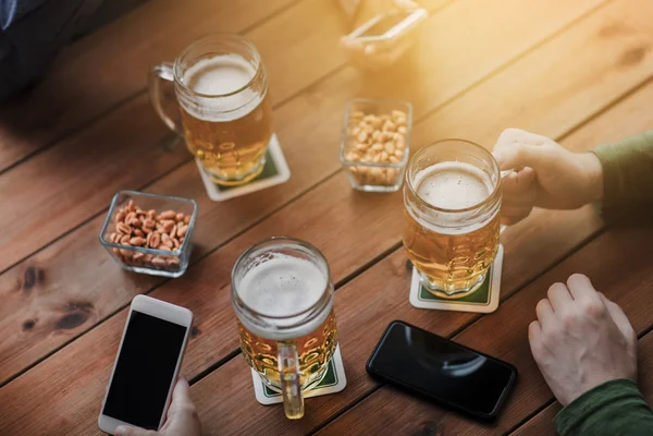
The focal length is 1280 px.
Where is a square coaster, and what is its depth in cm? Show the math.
Pixel: (258, 183)
Edges: (207, 193), (286, 162)
Size in pixels = √((286 − 207)² + (193 − 162)²) = 85 px
True size ≈ 9.5 cm
Distance from the camera = focal length × true size / size in pixels = 1280 × 9.5 / 85 = 143.1 cm
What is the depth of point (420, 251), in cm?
126.1
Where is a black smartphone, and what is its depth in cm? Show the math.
Pixel: (442, 370)
Edges: (377, 346), (507, 394)
Size in pixels = √((507 − 377)² + (394 − 346)²) = 139 px
True size ≈ 13.9 cm
Distance from the camera = focal length × true size / size in pixels = 1280 × 13.9 / 139 = 128.0 cm
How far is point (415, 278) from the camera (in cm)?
134.5
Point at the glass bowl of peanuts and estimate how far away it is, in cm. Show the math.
Pixel: (149, 232)
Edges: (105, 220), (191, 244)
Size in pixels = √((191 − 105)² + (244 − 220)²) = 89 px
True size ≈ 9.5 cm
Distance from the camera = focal length × true size / size in pixels = 1280 × 9.5 / 89 = 136.6 cm
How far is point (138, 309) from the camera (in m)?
1.252
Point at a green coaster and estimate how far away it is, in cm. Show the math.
Pixel: (319, 389)
Edges: (256, 395), (344, 374)
Size in pixels = √((344 − 256)² + (395 − 374)²) = 90 px
True size ≈ 9.1 cm
Distance from the camera = focal length × true size / size in pixels = 1280 × 9.1 / 90 = 129.4 cm
